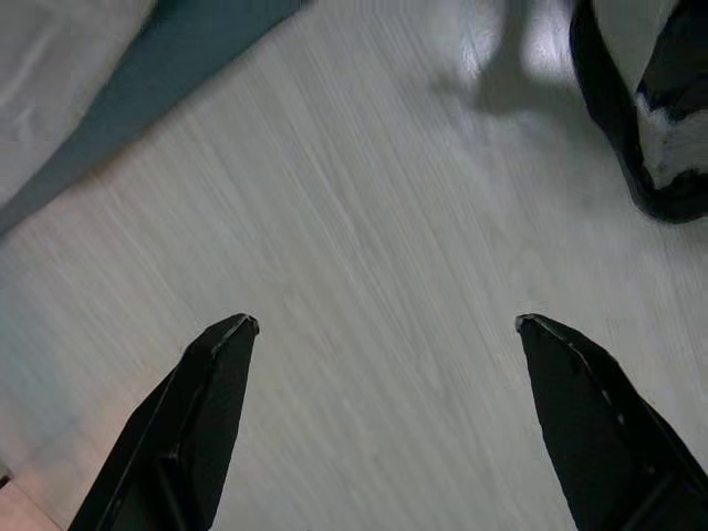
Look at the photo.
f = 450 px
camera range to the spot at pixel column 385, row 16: 0.411 meters
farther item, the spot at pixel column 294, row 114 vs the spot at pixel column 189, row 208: the spot at pixel column 189, row 208
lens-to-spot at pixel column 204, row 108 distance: 0.508 meters
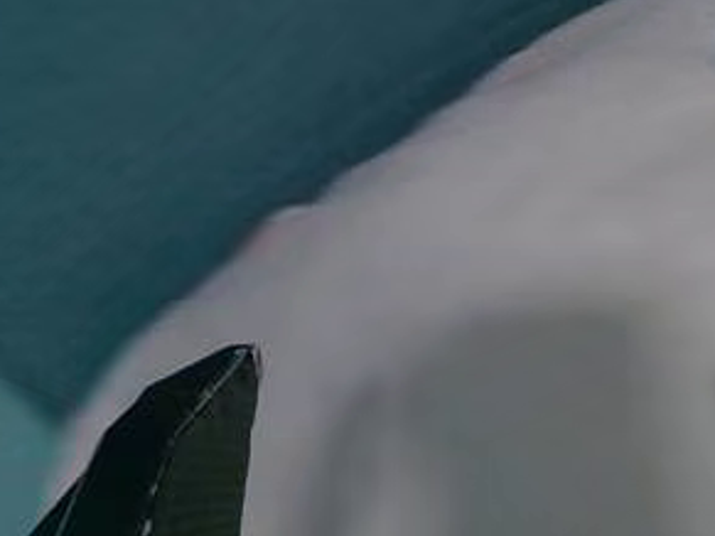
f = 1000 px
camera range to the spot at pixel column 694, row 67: 0.208 meters
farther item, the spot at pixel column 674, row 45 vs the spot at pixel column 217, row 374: the spot at pixel column 674, row 45
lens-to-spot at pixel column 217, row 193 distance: 0.321 meters
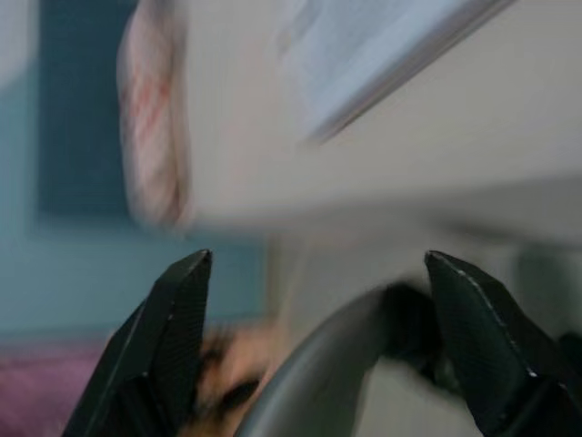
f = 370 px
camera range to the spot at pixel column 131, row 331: 0.073 meters
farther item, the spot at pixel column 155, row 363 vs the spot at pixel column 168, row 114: the spot at pixel column 168, row 114
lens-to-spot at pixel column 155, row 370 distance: 0.069 meters
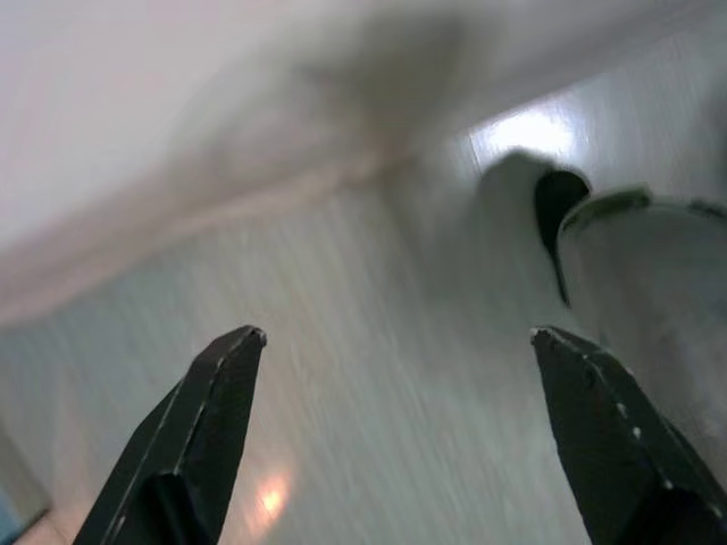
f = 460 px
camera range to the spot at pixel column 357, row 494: 0.758 meters
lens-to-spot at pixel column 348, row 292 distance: 0.660 meters
